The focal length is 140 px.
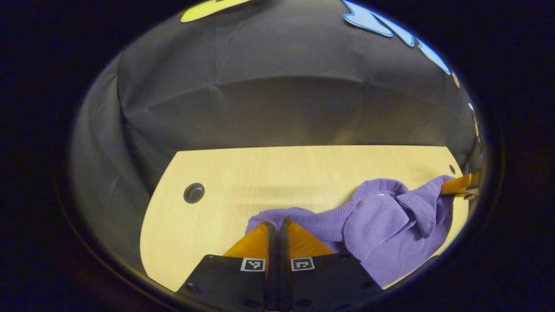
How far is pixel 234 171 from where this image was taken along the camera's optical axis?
350 mm

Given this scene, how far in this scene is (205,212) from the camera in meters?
0.261

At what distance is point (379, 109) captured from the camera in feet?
0.860

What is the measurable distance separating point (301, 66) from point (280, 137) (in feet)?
0.709

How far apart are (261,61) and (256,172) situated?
28.4 cm

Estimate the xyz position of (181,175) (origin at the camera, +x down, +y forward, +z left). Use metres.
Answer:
(0.060, 0.354, 0.300)

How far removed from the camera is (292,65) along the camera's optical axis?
201 millimetres

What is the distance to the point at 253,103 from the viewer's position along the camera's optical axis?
28.1 cm

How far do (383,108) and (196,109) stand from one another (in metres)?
0.482

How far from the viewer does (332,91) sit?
0.244 m

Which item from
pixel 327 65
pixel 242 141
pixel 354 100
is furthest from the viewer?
pixel 242 141

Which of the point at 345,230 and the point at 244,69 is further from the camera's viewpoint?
the point at 244,69

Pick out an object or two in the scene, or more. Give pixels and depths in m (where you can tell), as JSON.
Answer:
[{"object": "purple garment", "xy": [381, 225]}, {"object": "pale wooden table", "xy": [260, 173], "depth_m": 0.338}]

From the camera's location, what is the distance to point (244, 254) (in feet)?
0.241

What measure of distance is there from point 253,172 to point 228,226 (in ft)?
0.536

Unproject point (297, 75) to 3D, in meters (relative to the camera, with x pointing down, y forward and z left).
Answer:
(-0.183, 0.220, -0.039)

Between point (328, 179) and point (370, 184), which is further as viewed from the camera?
point (328, 179)

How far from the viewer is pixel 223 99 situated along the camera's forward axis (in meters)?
0.269
